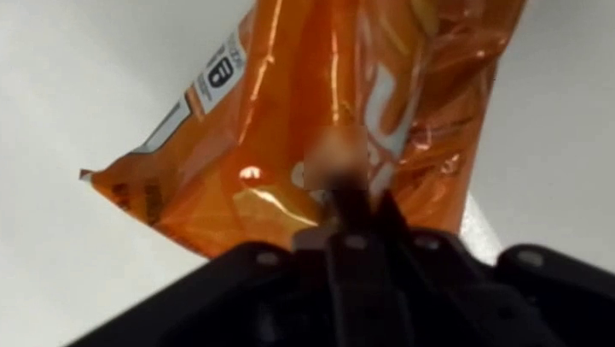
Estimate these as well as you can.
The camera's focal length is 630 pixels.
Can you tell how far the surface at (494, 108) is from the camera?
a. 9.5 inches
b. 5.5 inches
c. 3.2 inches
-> a.
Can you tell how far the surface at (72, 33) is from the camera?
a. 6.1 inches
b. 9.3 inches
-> b.
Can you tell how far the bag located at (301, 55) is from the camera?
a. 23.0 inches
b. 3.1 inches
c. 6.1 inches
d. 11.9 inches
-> c.
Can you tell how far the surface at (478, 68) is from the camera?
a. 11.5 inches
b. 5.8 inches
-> b.
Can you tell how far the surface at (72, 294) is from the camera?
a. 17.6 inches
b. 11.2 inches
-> b.
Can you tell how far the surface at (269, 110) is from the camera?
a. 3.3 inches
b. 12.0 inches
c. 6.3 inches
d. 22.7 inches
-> c.
